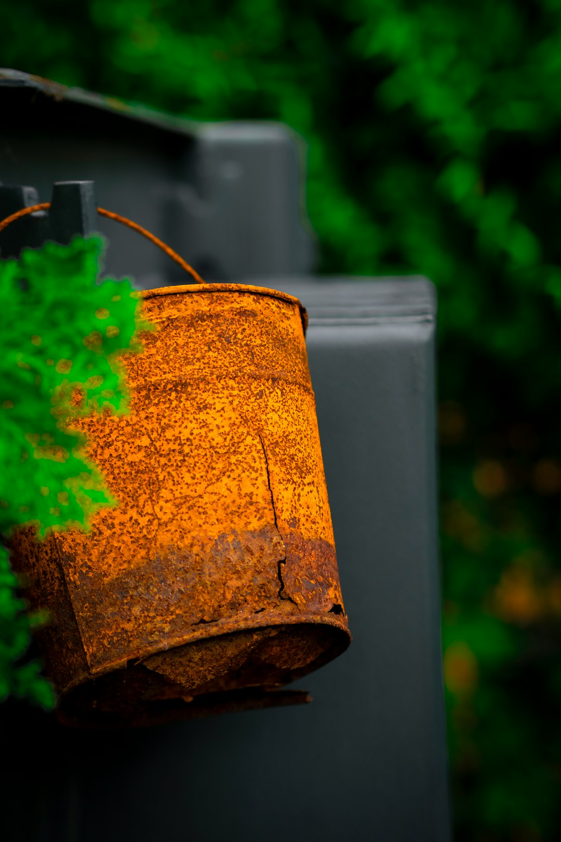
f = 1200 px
What's the depth of the rusty metal bucket at column 198, row 523 in this frame? Measure in cm.
Answer:
53.1
Camera distance of point column 50, row 273? Measure in cm.
Answer:
51.0
How far is point column 211, row 514 from me, looking through this camera? Measure in cm.
Answer:
53.3
How far from the camera would you say point column 231, row 576 is? Measure in cm.
Answer:
52.8
Camera-to-point column 246, row 370 range? Measure in cm.
Answer:
55.4
So how far is point column 231, row 576 from the rusty metal bucket at column 198, row 523? Measure in cm.
Answer:
2.7
